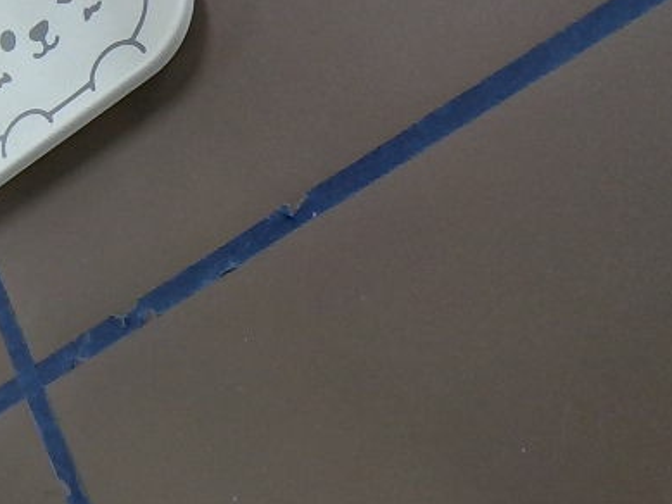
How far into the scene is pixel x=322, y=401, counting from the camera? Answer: roughly 11.0 inches
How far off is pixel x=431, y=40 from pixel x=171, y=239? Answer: roughly 4.8 inches
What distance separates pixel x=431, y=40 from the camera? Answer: roughly 10.8 inches
